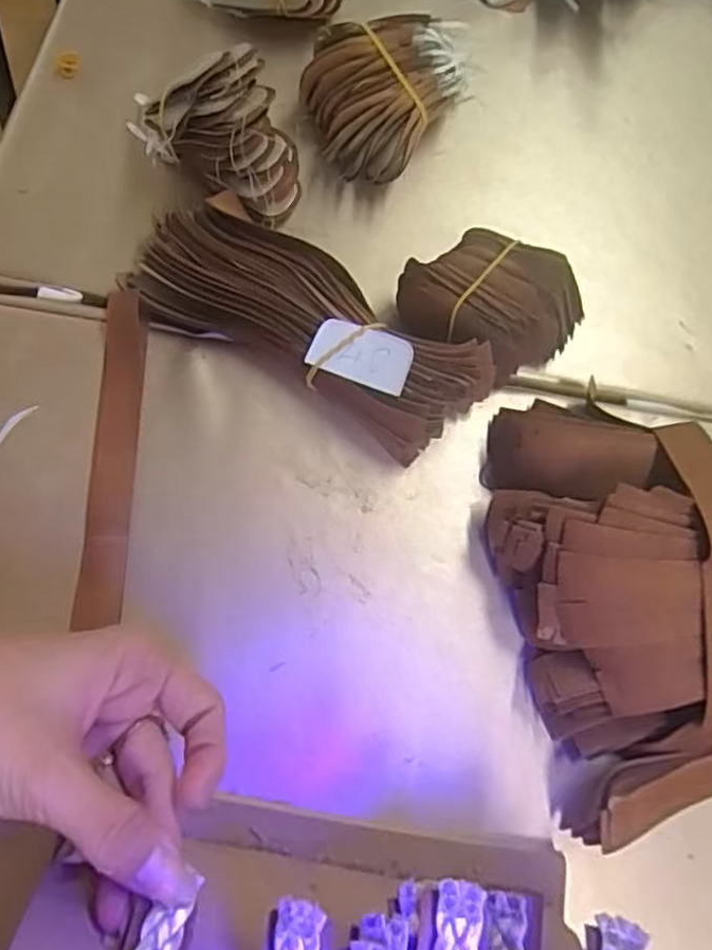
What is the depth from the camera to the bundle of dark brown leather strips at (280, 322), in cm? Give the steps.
Opposite edges: (148, 235), (462, 416)
Real size across the line of sight ≈ 18.3 cm
Size in pixels = √((462 − 148)² + (416 − 235)²) = 362 px
Focal length ≈ 710 px
Depth = focal length × real size ÷ size in pixels = 710 × 18.3 ÷ 362 = 35.9 cm
